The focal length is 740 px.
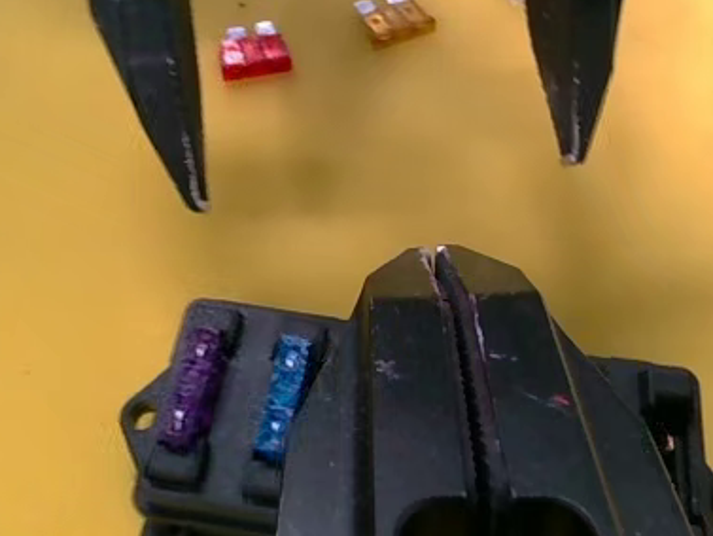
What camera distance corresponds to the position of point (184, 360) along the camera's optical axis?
0.128 m

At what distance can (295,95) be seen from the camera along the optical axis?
197mm

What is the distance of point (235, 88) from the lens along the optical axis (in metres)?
0.197

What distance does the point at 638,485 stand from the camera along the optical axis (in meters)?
0.062

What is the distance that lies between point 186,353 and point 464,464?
78 mm

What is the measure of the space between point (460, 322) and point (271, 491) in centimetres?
5.8

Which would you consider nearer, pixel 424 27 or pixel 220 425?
pixel 220 425

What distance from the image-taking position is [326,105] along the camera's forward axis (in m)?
0.195

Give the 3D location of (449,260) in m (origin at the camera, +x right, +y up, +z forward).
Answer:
(0.011, 0.001, 0.091)

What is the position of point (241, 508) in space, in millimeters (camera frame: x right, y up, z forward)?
(-18, -38, 120)

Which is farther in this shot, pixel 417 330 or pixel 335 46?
pixel 335 46

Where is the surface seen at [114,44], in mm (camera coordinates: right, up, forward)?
(-44, 40, 131)

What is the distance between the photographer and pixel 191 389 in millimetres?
125

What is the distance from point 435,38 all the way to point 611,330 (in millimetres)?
96

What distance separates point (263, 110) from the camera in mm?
194

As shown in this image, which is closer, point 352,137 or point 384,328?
point 384,328

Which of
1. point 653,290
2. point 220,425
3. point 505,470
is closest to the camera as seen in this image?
point 505,470

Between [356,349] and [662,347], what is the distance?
11.0 cm

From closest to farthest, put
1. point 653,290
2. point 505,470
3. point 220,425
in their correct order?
point 505,470, point 220,425, point 653,290

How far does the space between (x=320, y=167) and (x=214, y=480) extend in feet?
0.289

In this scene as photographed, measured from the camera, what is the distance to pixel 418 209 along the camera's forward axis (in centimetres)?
17.9

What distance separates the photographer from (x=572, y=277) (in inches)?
6.66

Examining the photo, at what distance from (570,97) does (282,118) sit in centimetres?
8.1
